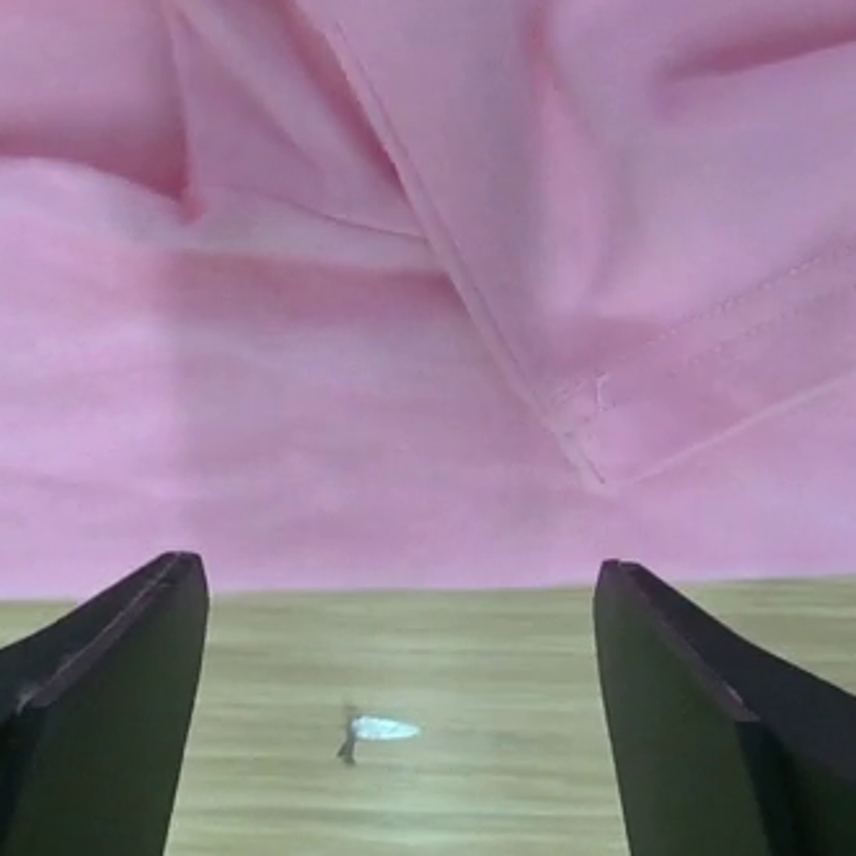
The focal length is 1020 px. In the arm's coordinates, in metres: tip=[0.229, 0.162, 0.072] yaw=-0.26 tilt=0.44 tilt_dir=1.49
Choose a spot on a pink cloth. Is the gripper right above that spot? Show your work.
Pink cloth: at (319, 215)
Going straight down, the gripper lands at: (424, 428)
Offset right in the image ≈ -0.019 m
Offset up in the image ≈ 0.041 m
Image right, in the arm's axes = (cos(yaw), sin(yaw)) = (cos(-0.26), sin(-0.26)) = (0.966, -0.257)
Image up, in the arm's axes = (-sin(yaw), cos(yaw)) = (0.257, 0.966)
Move = offset right × image right + offset up × image up = -0.019 × (0.966, -0.257) + 0.041 × (0.257, 0.966) = (-0.008, 0.044) m
New position = tip + move = (0.229, 0.162) + (-0.008, 0.044) = (0.221, 0.206) m
Length of the move = √((-0.008)² + 0.044²) = 0.045 m
Lined up (within 0.02 m)? 0.045 ≥ 0.02, so no
